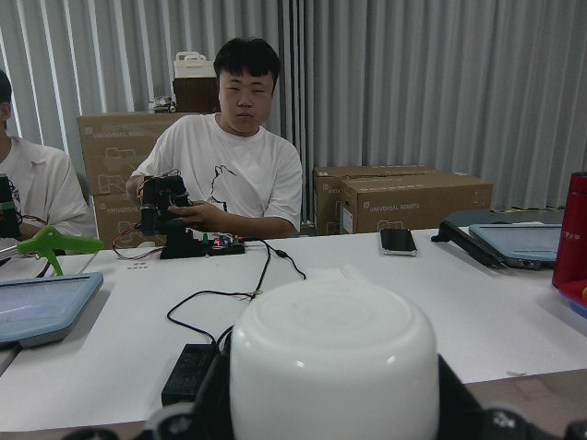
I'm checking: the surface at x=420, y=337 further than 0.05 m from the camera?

yes

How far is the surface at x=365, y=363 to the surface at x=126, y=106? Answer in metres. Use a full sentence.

The distance from the surface at x=365, y=363 to the surface at x=126, y=106 is 3.22 m.

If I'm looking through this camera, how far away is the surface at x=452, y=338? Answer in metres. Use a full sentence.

The picture puts the surface at x=452, y=338 at a depth of 0.67 m.

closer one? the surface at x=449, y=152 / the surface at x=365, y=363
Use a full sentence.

For the surface at x=449, y=152 versus the surface at x=365, y=363, closer to the camera is the surface at x=365, y=363.

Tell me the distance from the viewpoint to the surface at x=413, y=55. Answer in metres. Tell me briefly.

The surface at x=413, y=55 sits 3.22 m from the camera.

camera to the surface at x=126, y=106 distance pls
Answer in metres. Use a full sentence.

The surface at x=126, y=106 appears at a camera distance of 2.99 m.

